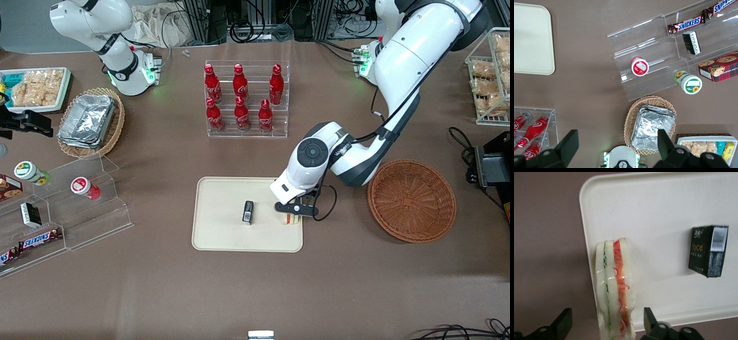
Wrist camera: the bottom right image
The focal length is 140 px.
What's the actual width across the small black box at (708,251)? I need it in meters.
0.054
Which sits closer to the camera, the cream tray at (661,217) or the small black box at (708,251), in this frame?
small black box
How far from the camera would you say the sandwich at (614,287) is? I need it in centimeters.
16.8
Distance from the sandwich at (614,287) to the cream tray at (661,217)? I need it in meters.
0.142
